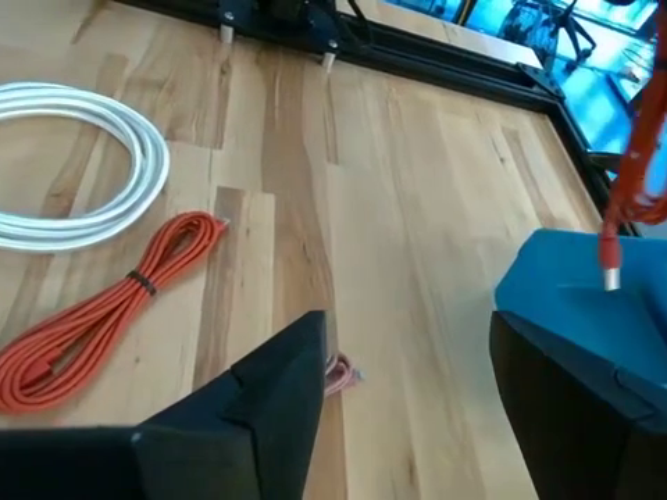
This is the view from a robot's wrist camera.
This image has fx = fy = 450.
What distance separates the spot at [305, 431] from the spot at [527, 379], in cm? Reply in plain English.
Roughly 4.3 cm in a straight line.

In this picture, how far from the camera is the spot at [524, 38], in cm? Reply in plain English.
That's 279.1 cm.

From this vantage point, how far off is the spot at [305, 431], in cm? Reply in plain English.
I'd say 8.5 cm.

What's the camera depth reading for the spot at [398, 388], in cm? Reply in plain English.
Looks like 29.2 cm.

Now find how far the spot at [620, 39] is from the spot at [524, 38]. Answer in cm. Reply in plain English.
Straight line: 143.8 cm.

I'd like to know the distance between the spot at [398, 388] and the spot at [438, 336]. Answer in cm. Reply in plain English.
Just about 5.5 cm.

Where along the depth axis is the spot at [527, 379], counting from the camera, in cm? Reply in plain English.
8.3 cm or so.

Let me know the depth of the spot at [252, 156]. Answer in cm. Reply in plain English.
It's about 38.0 cm away.

